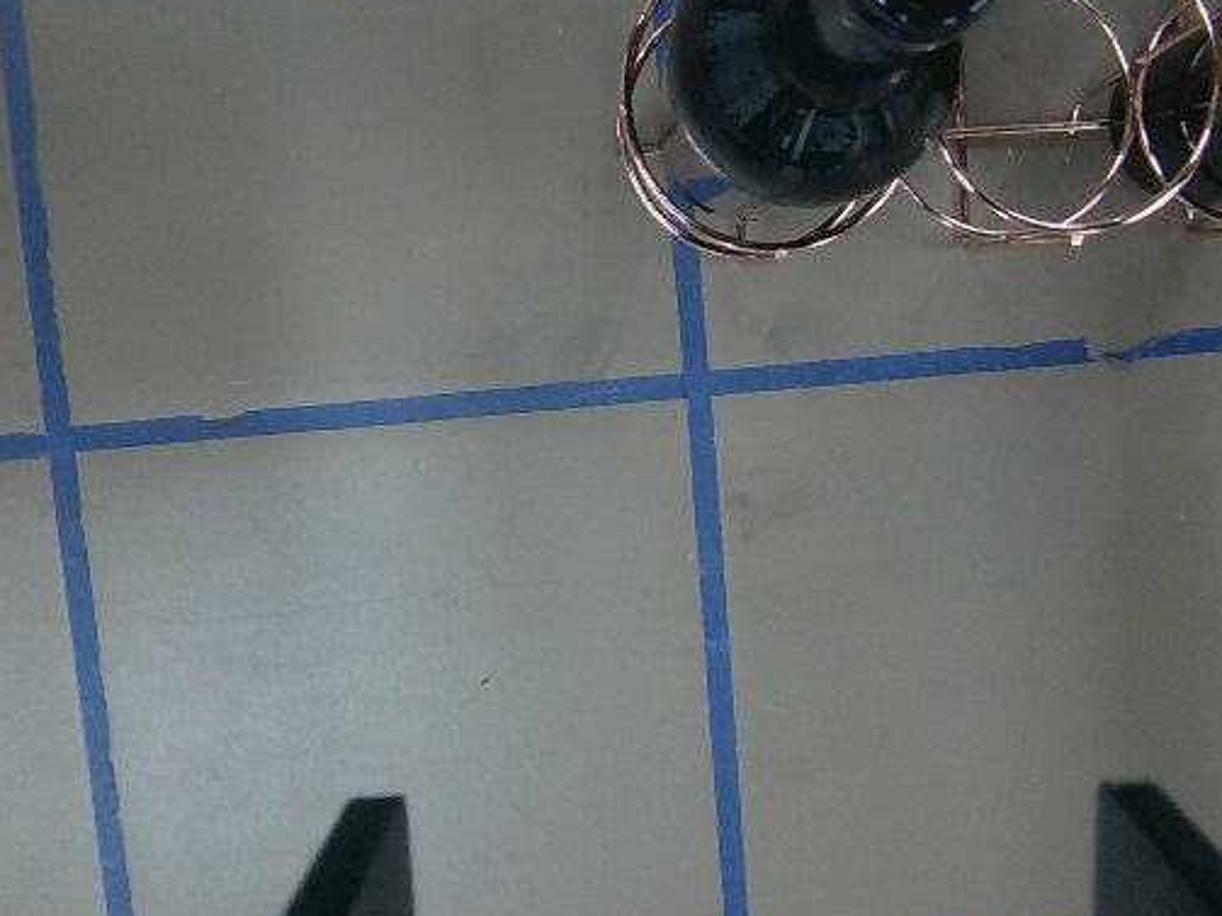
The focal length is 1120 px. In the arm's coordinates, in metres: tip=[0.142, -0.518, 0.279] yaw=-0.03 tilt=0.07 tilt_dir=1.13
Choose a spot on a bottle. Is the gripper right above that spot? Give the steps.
Bottle: pixel (819, 20)
Where the gripper would land: (675, 525)
Offset right in the picture: about 0.019 m
Offset up in the picture: about 0.127 m
Picture right, in the arm's axes = (cos(yaw), sin(yaw)) = (cos(-0.03), sin(-0.03)) = (1.000, -0.030)
Picture up, in the arm's axes = (-sin(yaw), cos(yaw)) = (0.030, 1.000)
Move = offset right * picture right + offset up * picture up = 0.019 * (1.000, -0.030) + 0.127 * (0.030, 1.000) = (0.023, 0.126) m
Goal = tip + move = (0.142, -0.518) + (0.023, 0.126) = (0.165, -0.392) m
Length of the move = sqrt(0.023^2 + 0.126^2) = 0.128 m
Lined up (within 0.02 m)? 0.128 >= 0.02, so no
